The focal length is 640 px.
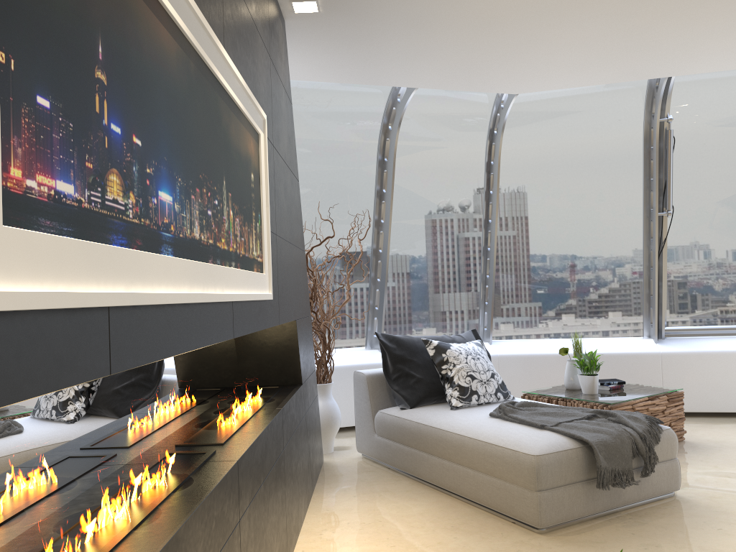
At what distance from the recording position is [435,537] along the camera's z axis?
3355mm

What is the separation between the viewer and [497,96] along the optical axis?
610cm

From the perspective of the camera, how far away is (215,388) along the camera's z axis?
3.27 meters

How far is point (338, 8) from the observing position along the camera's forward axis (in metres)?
3.59

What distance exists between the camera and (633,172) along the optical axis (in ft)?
20.6

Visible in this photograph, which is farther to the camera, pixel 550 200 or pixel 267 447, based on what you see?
pixel 550 200

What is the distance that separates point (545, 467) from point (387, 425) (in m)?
1.53

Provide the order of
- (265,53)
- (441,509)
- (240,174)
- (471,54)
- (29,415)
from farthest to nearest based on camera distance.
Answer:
(471,54), (441,509), (265,53), (240,174), (29,415)

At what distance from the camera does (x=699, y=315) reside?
6.49 metres

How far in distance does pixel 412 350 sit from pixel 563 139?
9.49ft

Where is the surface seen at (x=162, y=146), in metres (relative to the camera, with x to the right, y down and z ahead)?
(-0.47, -0.29, 1.45)

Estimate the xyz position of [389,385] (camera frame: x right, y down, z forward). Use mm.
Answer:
(166, 828, 4814)

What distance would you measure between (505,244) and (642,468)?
3371mm

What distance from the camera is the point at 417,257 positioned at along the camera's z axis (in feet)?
21.5

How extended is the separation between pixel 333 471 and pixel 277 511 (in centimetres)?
193

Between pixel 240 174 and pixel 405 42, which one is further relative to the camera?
pixel 405 42

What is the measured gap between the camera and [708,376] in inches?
238

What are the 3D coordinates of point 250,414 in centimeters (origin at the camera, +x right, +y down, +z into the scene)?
(-54, 63, 291)

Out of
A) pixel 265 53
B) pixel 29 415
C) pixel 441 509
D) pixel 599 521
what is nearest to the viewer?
pixel 29 415

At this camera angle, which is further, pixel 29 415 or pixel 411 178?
pixel 411 178

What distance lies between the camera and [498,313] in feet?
22.8

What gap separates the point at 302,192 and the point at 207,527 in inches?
179

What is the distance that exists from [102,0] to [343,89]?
4.67 meters
